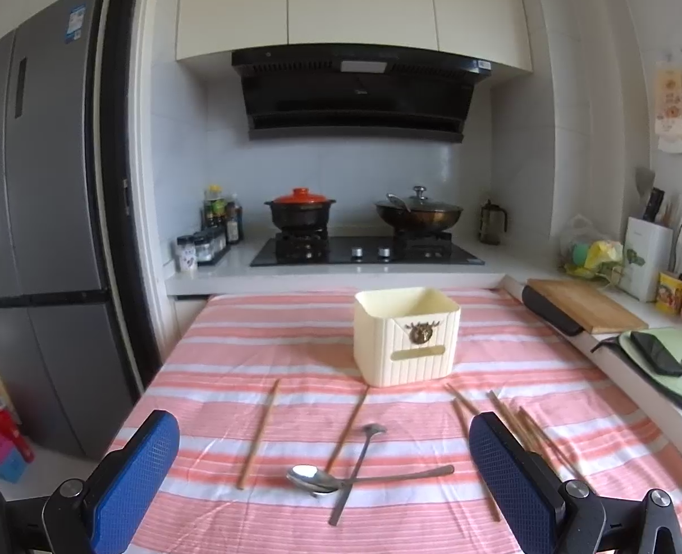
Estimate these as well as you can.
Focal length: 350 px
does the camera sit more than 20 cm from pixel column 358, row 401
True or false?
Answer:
true
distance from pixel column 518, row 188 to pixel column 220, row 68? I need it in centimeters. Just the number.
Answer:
125.3
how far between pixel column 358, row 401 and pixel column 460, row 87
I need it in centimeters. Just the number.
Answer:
123.4
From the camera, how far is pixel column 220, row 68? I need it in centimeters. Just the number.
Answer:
110.4
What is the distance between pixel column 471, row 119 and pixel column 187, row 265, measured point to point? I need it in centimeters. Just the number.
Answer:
133.9
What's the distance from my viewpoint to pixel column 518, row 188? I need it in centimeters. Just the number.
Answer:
124.9
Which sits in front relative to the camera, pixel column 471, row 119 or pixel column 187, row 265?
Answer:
pixel column 187, row 265
